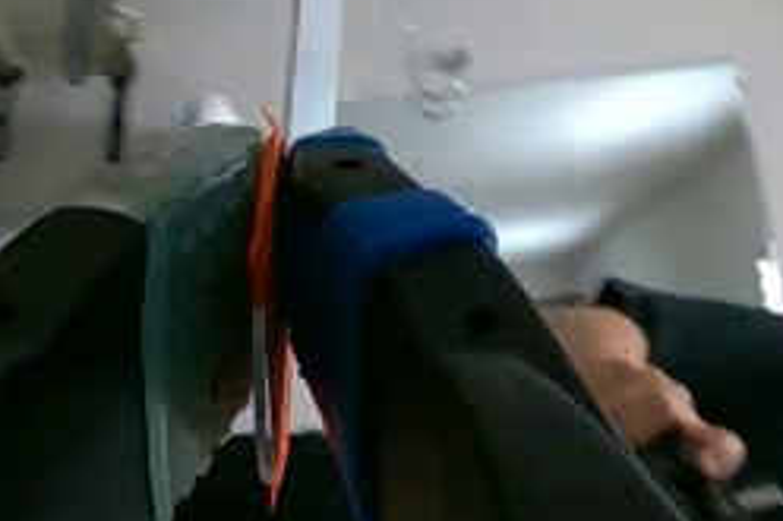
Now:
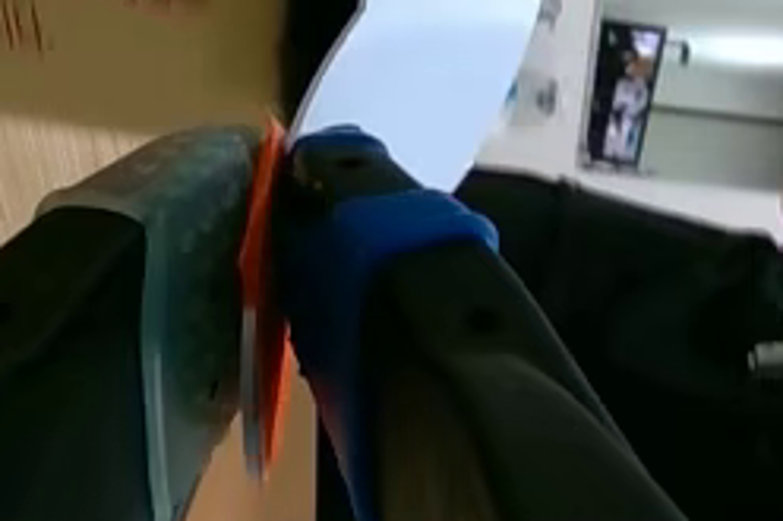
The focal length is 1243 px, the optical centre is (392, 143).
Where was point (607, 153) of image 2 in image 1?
hidden
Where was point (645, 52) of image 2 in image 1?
hidden
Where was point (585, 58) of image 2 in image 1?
hidden
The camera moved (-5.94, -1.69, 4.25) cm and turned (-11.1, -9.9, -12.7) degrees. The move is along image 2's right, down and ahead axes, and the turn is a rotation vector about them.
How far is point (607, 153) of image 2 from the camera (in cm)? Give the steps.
In image 1: hidden, so can't triangulate
Estimated depth ≈ 290.4 cm
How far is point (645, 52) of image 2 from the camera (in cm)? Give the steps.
In image 1: hidden, so can't triangulate
Estimated depth ≈ 291.7 cm
